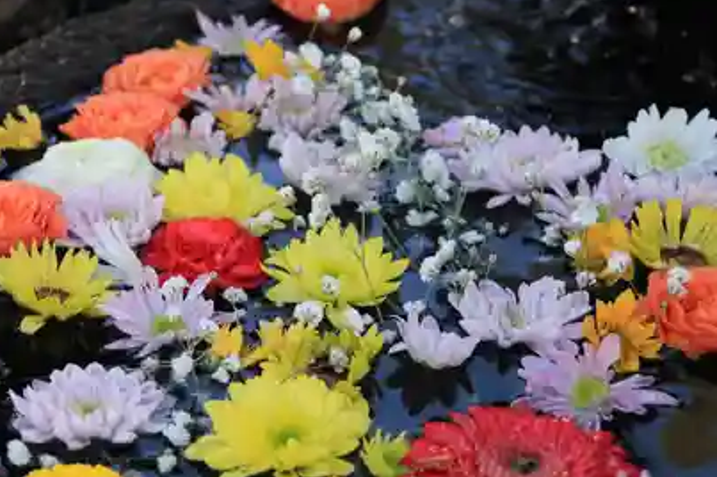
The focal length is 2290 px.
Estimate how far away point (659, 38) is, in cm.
126.6
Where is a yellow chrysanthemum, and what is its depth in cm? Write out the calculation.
Pixel: (281, 431)
Endpoints: (185, 451), (369, 422)
Span in pixels = √((369 - 185)² + (451 - 422)²) = 186 px
Actual span ≈ 7.4 cm
Depth = focal length · actual span / span in pixels = 2290 · 7.4 / 186 = 91.1 cm
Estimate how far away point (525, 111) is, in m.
1.19
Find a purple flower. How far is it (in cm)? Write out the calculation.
Pixel: (89, 406)
Endpoints: (16, 412), (171, 401)
Span in pixels = √((171 - 16)² + (412 - 401)²) = 155 px
Actual span ≈ 6.4 cm
Depth = focal length · actual span / span in pixels = 2290 · 6.4 / 155 = 94.6 cm
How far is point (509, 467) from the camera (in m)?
0.90
